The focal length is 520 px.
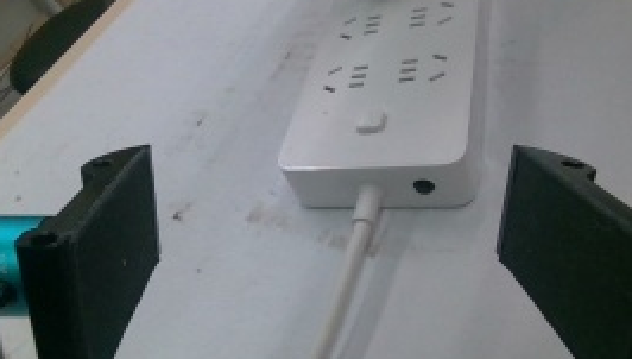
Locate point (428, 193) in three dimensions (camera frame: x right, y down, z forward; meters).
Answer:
(0.048, 0.006, 0.228)

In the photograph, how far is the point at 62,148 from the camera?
0.381m

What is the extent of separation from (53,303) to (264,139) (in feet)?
0.785

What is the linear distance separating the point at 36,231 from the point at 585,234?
8.4cm

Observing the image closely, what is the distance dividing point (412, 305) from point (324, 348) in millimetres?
39

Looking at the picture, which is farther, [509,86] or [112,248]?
[509,86]

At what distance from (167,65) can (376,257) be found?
25.8 cm

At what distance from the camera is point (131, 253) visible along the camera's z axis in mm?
92

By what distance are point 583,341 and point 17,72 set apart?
1.265 metres

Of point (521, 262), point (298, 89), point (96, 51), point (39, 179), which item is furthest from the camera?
point (96, 51)

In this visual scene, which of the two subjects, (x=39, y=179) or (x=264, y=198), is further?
(x=39, y=179)

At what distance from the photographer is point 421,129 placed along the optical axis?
0.227 metres

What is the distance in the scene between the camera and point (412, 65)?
0.255 m

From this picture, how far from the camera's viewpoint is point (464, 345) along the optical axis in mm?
194

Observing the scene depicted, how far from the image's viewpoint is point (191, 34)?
0.421 metres

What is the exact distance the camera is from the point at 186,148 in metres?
0.326

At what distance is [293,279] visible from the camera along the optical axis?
23.7 centimetres

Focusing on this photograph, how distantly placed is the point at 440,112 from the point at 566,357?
0.349 ft

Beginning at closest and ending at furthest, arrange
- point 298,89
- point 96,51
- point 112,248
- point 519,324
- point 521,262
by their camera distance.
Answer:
1. point 112,248
2. point 521,262
3. point 519,324
4. point 298,89
5. point 96,51

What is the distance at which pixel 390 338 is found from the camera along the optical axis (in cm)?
20.5

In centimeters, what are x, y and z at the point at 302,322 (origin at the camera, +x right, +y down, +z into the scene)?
(-0.6, 6.1, 22.2)

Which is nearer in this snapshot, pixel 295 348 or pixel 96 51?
pixel 295 348

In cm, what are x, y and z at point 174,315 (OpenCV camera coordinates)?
(-6.9, 6.6, 24.8)
